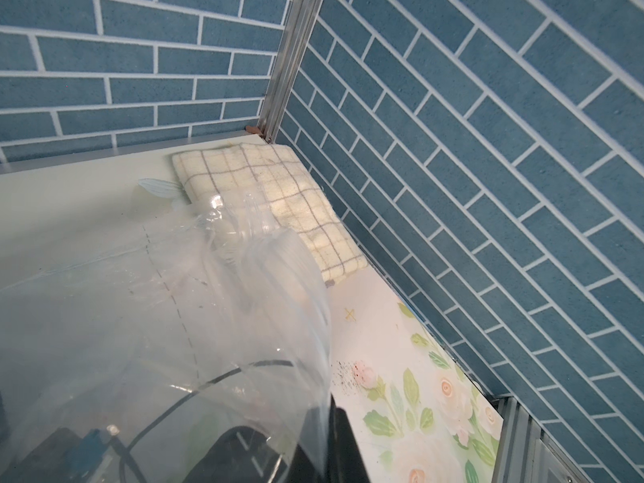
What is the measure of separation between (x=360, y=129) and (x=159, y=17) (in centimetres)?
31.3

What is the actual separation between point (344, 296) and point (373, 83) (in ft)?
1.08

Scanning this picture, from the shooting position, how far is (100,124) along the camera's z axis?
393 mm

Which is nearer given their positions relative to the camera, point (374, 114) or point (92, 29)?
point (92, 29)

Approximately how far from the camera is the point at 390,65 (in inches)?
16.84

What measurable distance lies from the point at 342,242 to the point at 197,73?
1.094 feet

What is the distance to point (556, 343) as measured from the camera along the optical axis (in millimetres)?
416

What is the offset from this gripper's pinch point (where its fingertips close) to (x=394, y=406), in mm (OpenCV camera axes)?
(106, 171, 290)

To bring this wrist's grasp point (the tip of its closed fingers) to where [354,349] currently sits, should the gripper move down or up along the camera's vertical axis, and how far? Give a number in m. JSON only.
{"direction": "down", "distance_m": 0.099}

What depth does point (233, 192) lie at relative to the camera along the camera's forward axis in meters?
0.41

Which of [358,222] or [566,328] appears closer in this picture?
[566,328]

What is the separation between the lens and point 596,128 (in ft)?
1.02

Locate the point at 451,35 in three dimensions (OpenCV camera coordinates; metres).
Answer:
(0.170, -0.251, 0.368)

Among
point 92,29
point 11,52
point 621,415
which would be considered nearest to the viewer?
point 11,52

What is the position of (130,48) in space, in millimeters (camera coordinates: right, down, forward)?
(-237, -224, 353)

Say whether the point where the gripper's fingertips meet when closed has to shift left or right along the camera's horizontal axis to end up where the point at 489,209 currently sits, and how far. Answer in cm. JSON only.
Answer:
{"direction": "right", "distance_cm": 25.2}

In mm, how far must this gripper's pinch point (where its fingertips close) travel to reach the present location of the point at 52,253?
367

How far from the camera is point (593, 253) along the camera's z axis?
0.35 metres

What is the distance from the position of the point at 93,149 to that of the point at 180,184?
128mm

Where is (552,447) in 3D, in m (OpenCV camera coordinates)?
(0.430, 0.359, 0.475)

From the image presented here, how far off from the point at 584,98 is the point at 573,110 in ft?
0.04

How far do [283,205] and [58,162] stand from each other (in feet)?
0.98

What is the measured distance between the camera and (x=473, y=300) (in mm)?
478

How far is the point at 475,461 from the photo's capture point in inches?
15.49

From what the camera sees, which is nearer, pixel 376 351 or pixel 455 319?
pixel 376 351

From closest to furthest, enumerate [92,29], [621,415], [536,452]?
1. [92,29]
2. [621,415]
3. [536,452]

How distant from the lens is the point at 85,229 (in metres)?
0.33
